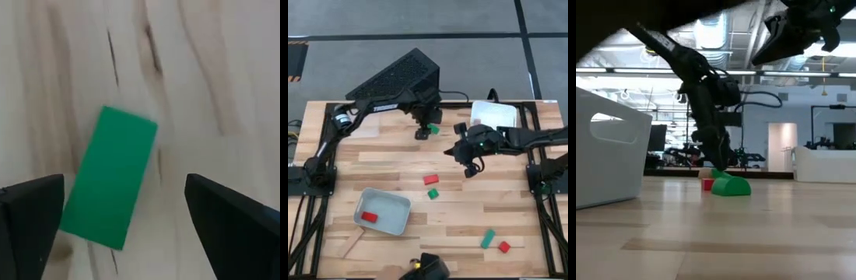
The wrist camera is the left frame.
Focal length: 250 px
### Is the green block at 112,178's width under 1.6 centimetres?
no

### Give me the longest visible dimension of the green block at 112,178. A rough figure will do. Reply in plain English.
That's around 6 centimetres.

